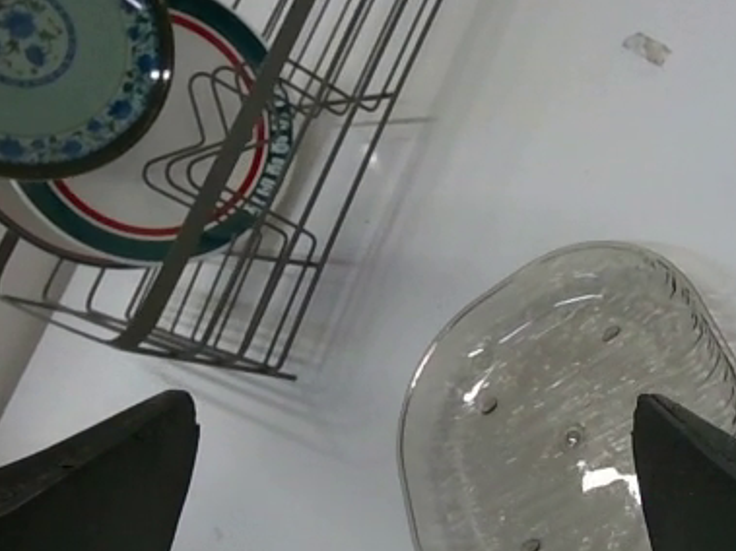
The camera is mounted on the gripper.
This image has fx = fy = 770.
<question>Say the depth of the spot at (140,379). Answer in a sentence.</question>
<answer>The range from the camera to the spot at (140,379) is 0.564m.</answer>
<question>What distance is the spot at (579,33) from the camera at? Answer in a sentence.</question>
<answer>The range from the camera to the spot at (579,33) is 0.392m.</answer>
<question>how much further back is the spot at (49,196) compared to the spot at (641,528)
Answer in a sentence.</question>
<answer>The front-to-back separation from the spot at (641,528) back to the spot at (49,196) is 0.216m.</answer>
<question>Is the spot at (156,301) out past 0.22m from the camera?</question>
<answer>Yes.</answer>
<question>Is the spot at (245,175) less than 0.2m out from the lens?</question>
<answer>No.</answer>
